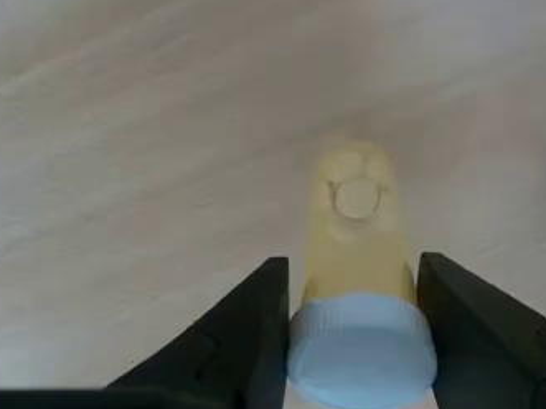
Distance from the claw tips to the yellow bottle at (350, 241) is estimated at 0.009 m.
